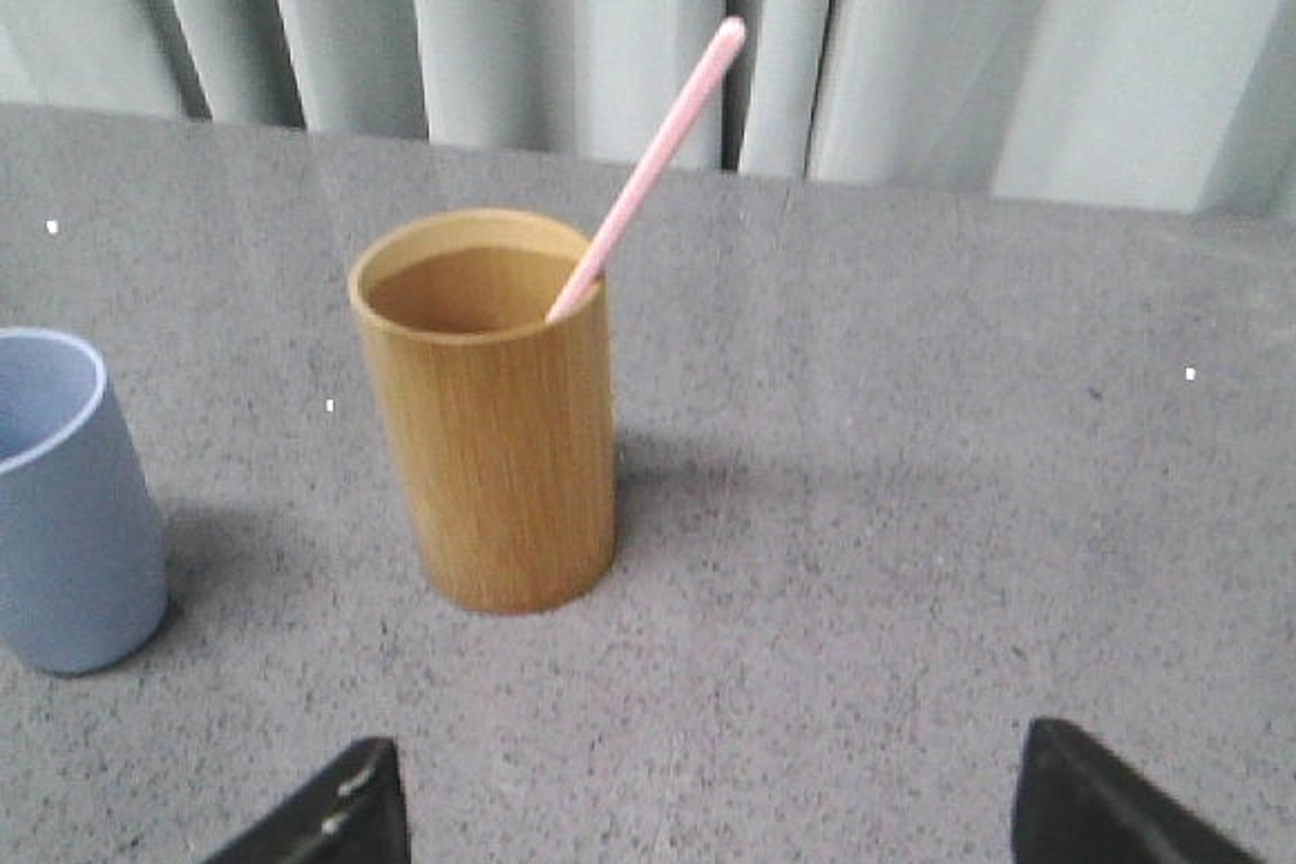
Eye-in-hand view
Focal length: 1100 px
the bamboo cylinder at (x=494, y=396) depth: 35 cm.
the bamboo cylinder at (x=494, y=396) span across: 8 cm.
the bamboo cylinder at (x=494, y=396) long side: 15 cm.
